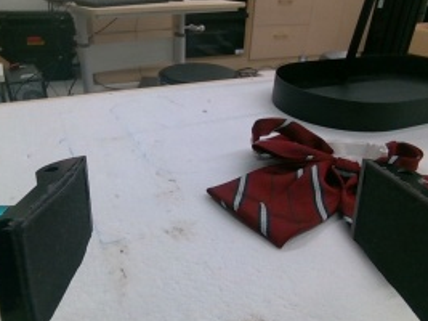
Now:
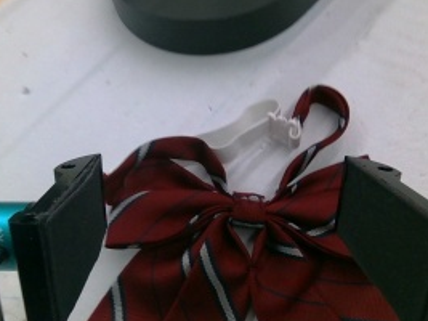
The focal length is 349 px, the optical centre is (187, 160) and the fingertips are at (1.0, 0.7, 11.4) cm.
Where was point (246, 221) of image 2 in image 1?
[344, 170]
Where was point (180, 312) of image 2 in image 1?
[286, 197]
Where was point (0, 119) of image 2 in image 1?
[184, 115]
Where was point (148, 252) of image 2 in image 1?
[272, 167]
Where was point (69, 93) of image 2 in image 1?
[231, 118]
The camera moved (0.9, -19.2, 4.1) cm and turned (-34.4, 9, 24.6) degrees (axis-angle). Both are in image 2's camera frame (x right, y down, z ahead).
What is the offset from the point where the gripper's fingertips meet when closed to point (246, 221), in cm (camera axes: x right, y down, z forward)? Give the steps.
Match in image 1: (344, 170)
Lens distortion: small
With the camera's turn undone = (344, 170) rotated by (34.4, -9, -24.6) degrees = (249, -125)
Parallax in y = -125 − 221 = -346 px
Pixels from centre = -125 − 160 = -285 px
Depth = (focal length × move down − pixels from centre × move ahead) / parallax = (349 × (-19.2) − (-285) × 4.1) / (-346) = (-6700.8 − (-1168.5)) / (-346) = -5532.3 / (-346) = 16.0 cm
Right of the camera = (x − centre x) × depth / focal length = (246 − 187) × 16.0 / 349 = 2.7 cm
Down from the camera = (y − centre y) × depth / focal length = (221 − 160) × 16.0 / 349 = 2.8 cm
From the fingertips = (right, down, depth) − fingertips = (2.7, 2.8, 16.0) − (1.0, 0.7, 11.4) = (1.7, 2.1, 4.6) cm
Between the fingers? no
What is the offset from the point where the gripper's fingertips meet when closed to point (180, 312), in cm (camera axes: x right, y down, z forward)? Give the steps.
Match in image 1: (286, 197)
Lens distortion: small
With the camera's turn undone = (286, 197) rotated by (34.4, -9, -24.6) degrees = (197, -60)
Parallax in y = -60 − 312 = -372 px
Pixels from centre = -60 − 160 = -220 px
Depth = (focal length × move down − pixels from centre × move ahead) / parallax = (349 × (-19.2) − (-220) × 4.1) / (-372) = (-6700.8 − (-902)) / (-372) = -5798.8 / (-372) = 15.6 cm
Right of the camera = (x − centre x) × depth / focal length = (180 − 187) × 15.6 / 349 = -0.3 cm
Down from the camera = (y − centre y) × depth / focal length = (312 − 160) × 15.6 / 349 = 6.8 cm
From the fingertips = (right, down, depth) − fingertips = (-0.3, 6.8, 15.6) − (1.0, 0.7, 11.4) = (-1.3, 6.1, 4.2) cm
Between the fingers? no
